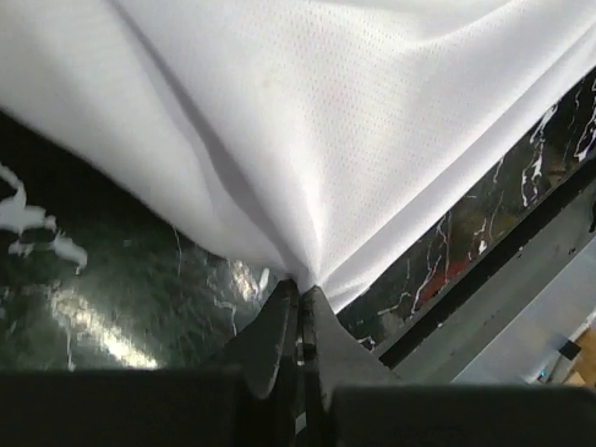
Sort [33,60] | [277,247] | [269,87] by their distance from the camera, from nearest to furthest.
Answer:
[33,60], [269,87], [277,247]

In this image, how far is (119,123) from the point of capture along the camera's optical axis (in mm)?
103

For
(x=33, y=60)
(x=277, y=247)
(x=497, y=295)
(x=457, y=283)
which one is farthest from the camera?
(x=497, y=295)

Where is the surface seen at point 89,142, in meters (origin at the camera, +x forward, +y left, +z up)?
(0.103, 0.044, 0.017)

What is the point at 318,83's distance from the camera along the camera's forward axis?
126 mm

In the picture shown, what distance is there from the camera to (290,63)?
119 millimetres

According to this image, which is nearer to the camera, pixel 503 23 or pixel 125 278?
pixel 125 278

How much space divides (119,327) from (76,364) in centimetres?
1.5

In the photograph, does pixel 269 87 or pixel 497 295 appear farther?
pixel 497 295

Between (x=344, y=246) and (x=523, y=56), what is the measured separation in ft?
0.305

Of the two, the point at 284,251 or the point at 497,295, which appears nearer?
the point at 284,251

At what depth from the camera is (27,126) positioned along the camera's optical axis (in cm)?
9.5

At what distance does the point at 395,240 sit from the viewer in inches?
7.39

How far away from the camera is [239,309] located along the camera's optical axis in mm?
171

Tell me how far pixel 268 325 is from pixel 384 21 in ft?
0.283

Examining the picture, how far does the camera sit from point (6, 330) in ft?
0.383

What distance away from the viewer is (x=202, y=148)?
119 millimetres

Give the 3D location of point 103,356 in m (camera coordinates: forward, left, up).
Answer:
(0.142, 0.058, -0.040)

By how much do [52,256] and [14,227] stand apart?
0.040ft

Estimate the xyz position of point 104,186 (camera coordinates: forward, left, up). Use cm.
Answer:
(11.3, 4.5, 0.9)

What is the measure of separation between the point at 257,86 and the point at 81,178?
46mm

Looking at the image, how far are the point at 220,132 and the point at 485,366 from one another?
0.440 metres

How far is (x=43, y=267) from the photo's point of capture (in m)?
0.114
